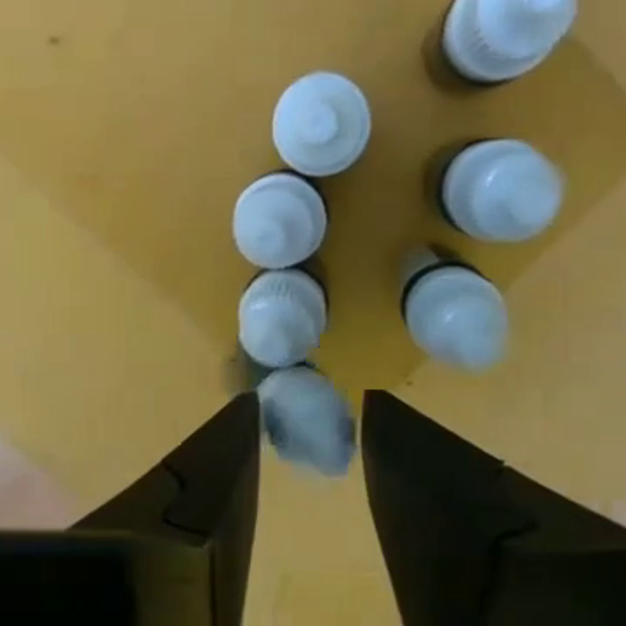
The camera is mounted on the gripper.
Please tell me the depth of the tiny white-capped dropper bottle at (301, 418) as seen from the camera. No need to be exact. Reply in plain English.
Roughly 11 cm.
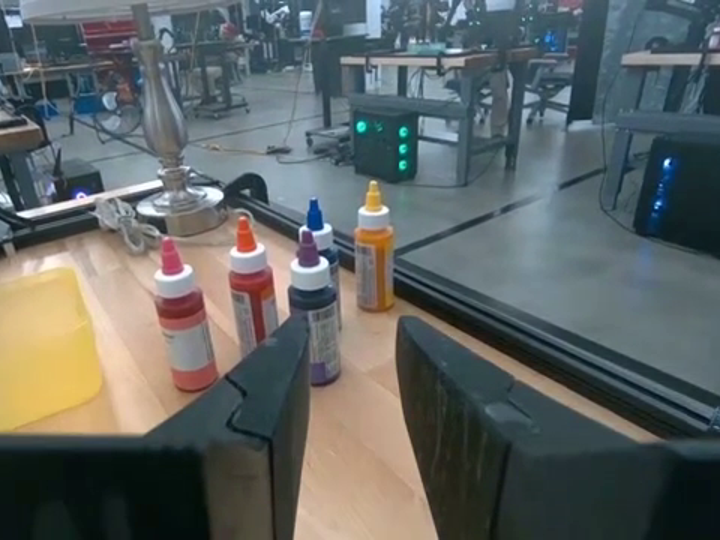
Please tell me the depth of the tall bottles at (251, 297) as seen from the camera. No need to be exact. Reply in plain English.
Roughly 37 cm.
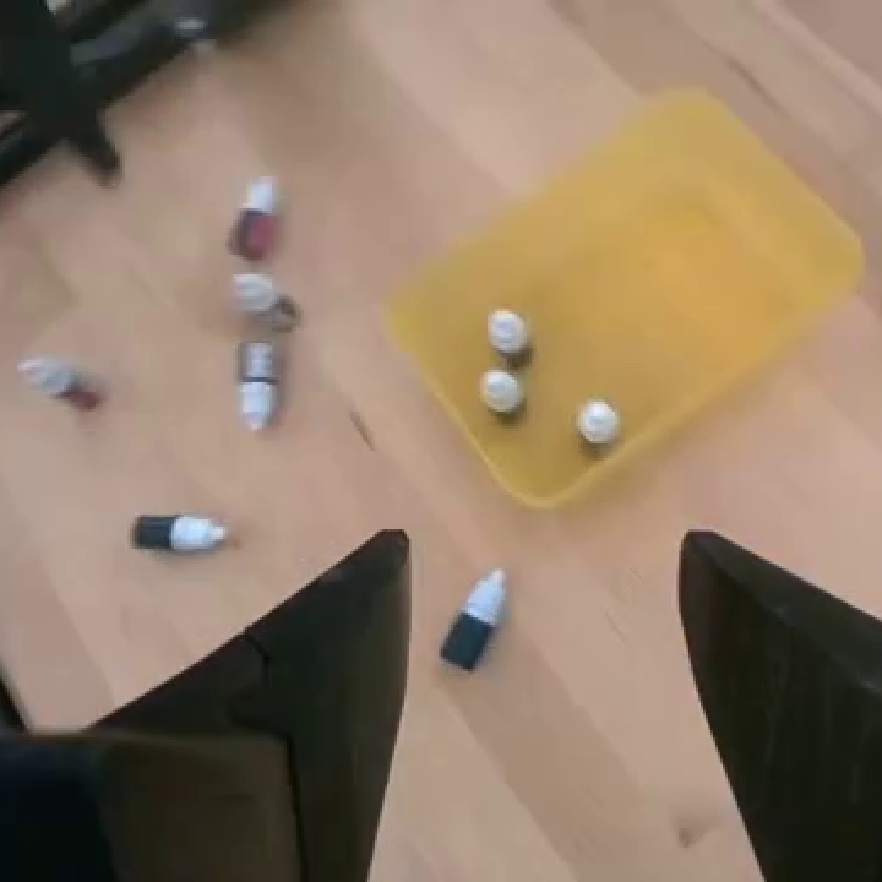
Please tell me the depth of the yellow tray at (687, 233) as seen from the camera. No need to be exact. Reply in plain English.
Roughly 42 cm.
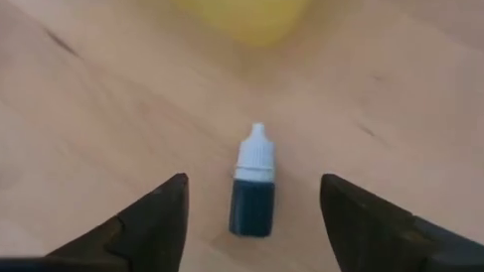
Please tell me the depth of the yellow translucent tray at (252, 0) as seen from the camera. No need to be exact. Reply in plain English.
Roughly 16 cm.
